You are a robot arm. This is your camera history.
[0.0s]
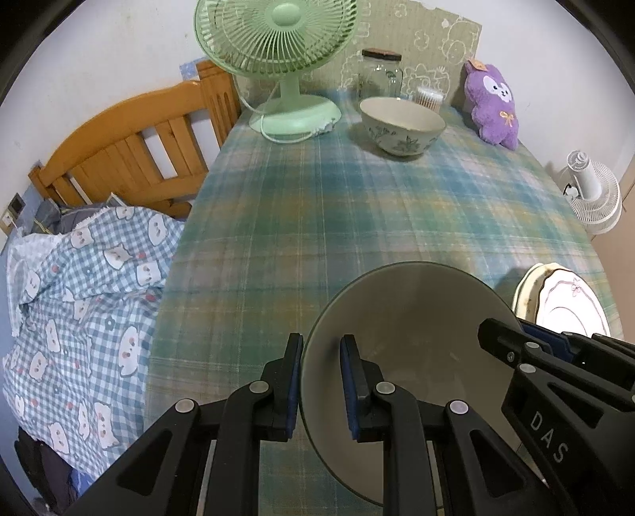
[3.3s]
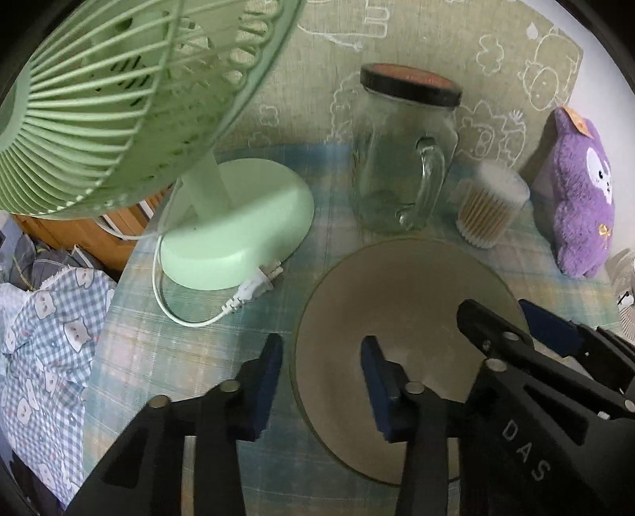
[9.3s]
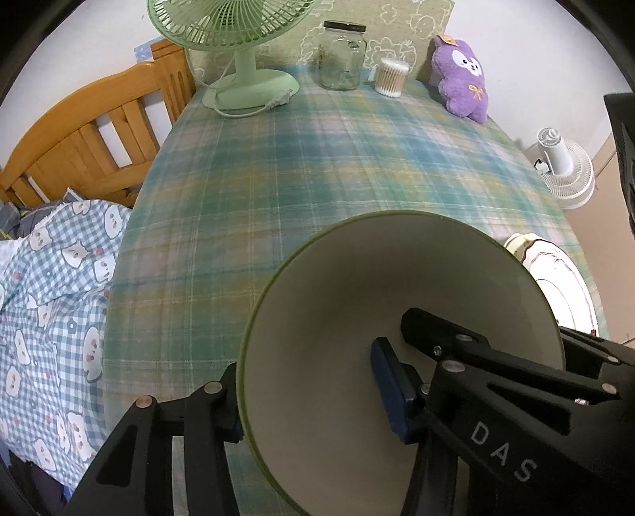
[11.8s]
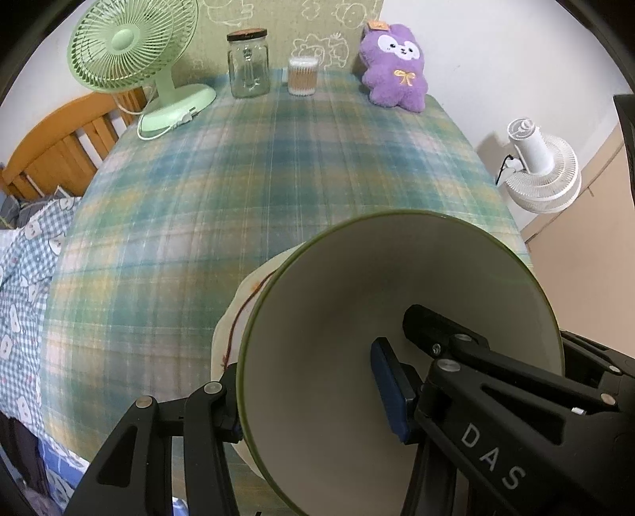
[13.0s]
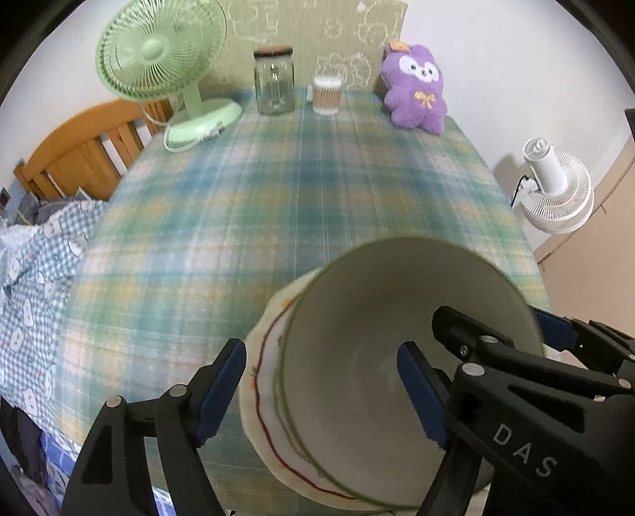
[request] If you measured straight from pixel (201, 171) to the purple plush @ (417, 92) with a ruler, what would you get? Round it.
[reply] 41 centimeters
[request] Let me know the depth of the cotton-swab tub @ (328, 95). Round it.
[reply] 36 centimeters
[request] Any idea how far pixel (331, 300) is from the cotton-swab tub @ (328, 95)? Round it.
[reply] 43 centimeters
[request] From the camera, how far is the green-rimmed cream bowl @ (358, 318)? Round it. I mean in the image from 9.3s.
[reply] 11 centimeters
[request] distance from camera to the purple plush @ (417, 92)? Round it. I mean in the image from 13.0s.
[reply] 34 centimeters
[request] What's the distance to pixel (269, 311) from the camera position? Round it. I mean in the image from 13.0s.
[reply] 18 centimeters
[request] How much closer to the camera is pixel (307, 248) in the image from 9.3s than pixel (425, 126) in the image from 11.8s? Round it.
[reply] 27 centimeters
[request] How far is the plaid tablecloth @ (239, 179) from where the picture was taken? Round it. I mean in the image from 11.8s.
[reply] 26 centimeters
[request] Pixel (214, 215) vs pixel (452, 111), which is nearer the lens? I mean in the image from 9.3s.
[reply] pixel (214, 215)
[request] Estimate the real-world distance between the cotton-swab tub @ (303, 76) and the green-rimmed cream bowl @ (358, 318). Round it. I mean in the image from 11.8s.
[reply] 44 centimeters
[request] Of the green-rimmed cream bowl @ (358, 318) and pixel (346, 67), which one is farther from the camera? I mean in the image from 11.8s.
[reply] pixel (346, 67)
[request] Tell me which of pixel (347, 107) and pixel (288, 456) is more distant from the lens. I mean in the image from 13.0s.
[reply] pixel (347, 107)
